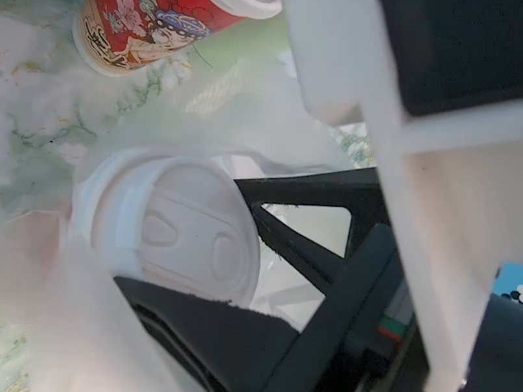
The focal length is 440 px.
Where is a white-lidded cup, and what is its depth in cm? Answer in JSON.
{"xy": [161, 215], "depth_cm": 16.9}
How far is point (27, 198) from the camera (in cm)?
30.7
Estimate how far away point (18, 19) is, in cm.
31.3
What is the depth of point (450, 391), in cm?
9.9
